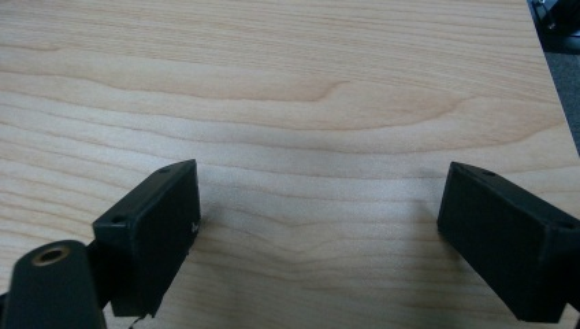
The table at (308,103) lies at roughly 13 cm from the camera.
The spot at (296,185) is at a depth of 11 cm.
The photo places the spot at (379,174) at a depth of 11 cm.
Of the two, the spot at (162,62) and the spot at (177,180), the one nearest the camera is the spot at (177,180).
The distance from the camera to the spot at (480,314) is 9 cm.
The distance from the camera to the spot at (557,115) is 13 cm.
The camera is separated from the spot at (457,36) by 15 cm.
